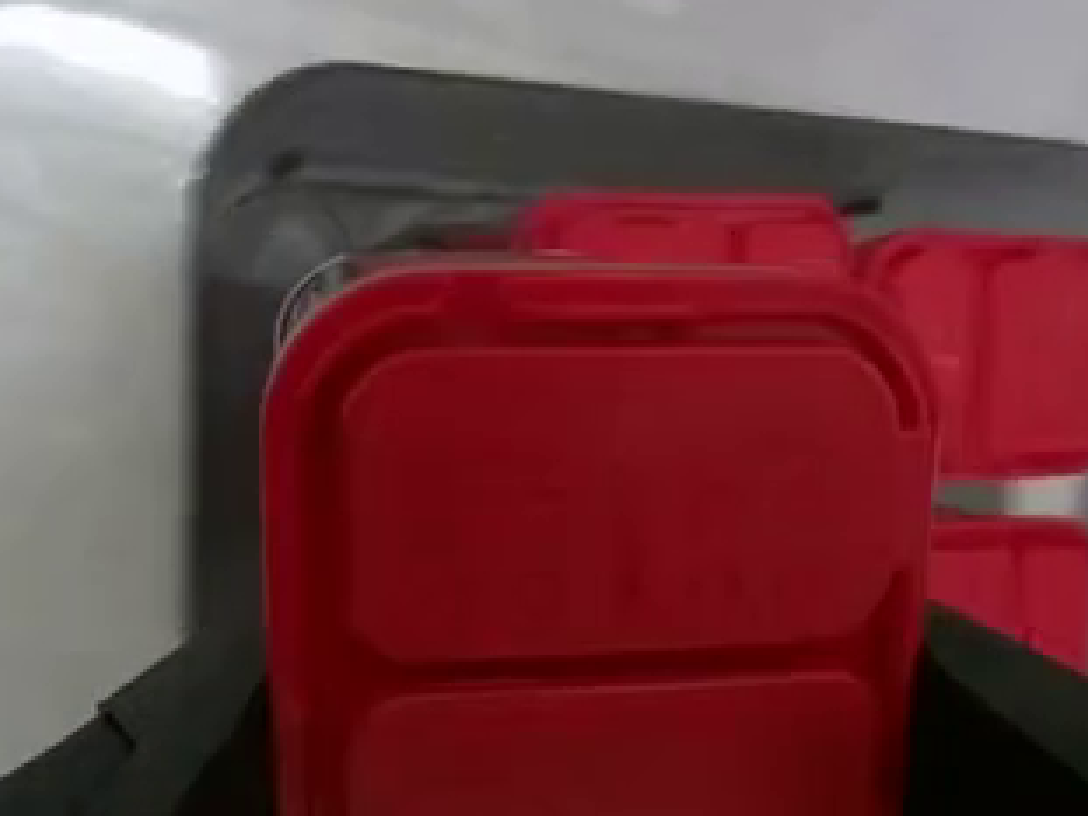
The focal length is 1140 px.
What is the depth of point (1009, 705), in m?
0.07
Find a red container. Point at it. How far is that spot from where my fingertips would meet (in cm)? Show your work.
Where the fingertips would meet: at (572, 630), depth ≈ 11.0 cm
Red container: at (599, 453), depth ≈ 7.3 cm
Ahead = object depth - fingertip depth = 7.3 - 11.0 = -3.7 cm
Right of the fingertips ≈ -0.2 cm
Down from the fingertips ≈ -1.8 cm
Total distance = √(ahead² + right² + down²) = √((-3.7)² + (-0.2)² + (-1.8)²) = 4.1 cm
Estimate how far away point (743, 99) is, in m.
0.28
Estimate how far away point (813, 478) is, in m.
0.07
